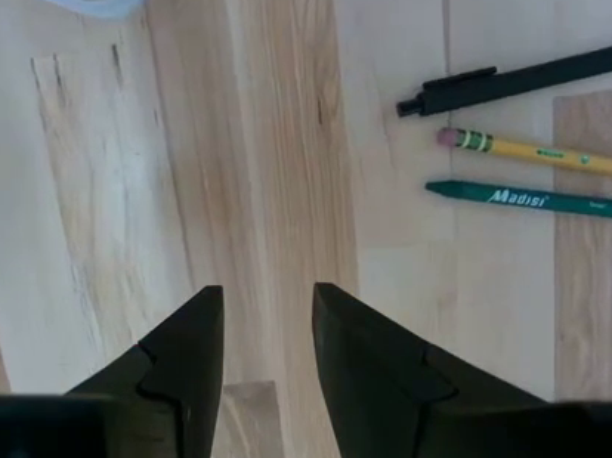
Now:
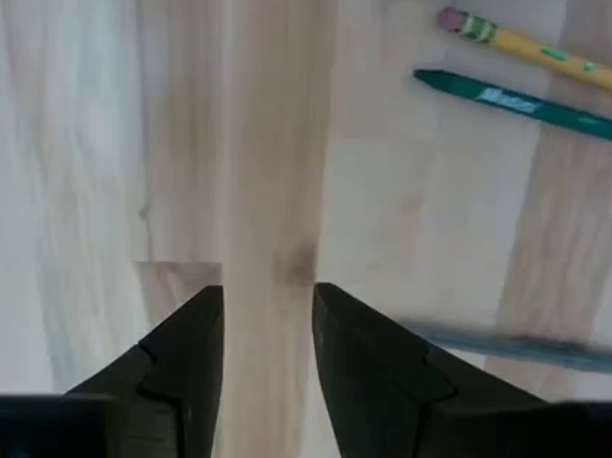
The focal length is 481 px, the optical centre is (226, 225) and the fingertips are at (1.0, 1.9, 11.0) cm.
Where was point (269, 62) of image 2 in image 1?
[293, 194]
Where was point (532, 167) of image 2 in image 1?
[555, 254]
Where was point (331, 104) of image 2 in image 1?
[355, 222]
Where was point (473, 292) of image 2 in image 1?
[527, 370]
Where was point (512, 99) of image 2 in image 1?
[521, 197]
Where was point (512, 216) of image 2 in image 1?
[547, 300]
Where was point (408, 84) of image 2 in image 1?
[422, 197]
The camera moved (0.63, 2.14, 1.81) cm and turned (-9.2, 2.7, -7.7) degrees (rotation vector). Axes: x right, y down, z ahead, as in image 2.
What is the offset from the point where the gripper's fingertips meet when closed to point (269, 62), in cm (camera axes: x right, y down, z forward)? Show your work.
Match in image 1: (293, 194)
Lens distortion: small
With the camera's turn undone = (293, 194) rotated by (9.2, -2.7, 7.7) degrees = (280, 124)
Shift in y = 124 - 62 = 62 px
Pixels from centre = 124 - 225 = -101 px
Depth = (focal length × move down - pixels from centre × move ahead) / shift = (481 × 2.14 - (-101) × 1.81) / 62 = (1029.34 - (-182.81)) / 62 = 1212.15 / 62 = 19.6 cm
Right of the camera = (x - centre x) × depth / focal length = (269 - 226) × 19.6 / 481 = 1.8 cm
Down from the camera = (y - centre y) × depth / focal length = (62 - 225) × 19.6 / 481 = -6.6 cm
Offset = (right, down, depth) - fingertips = (1.8, -6.6, 19.6) - (1.0, 1.9, 11.0) = (0.8, -8.5, 8.6) cm
Between the fingers? no
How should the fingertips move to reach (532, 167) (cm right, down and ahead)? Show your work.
Match in image 1: (555, 254)
Lens distortion: small
With the camera's turn undone = (555, 254) rotated by (9.2, -2.7, 7.7) degrees = (520, 218)
Shift in y = 218 - 167 = 51 px
Pixels from centre = 218 - 225 = -7 px
Depth = (focal length × move down - pixels from centre × move ahead) / shift = (481 × 2.14 - (-7) × 1.81) / 51 = (1029.34 - (-12.67)) / 51 = 1042.01 / 51 = 20.4 cm
Right of the camera = (x - centre x) × depth / focal length = (532 - 226) × 20.4 / 481 = 13.0 cm
Down from the camera = (y - centre y) × depth / focal length = (167 - 225) × 20.4 / 481 = -2.5 cm
Offset = (right, down, depth) - fingertips = (13.0, -2.5, 20.4) - (1.0, 1.9, 11.0) = (12.0, -4.4, 9.4) cm
Between the fingers? no
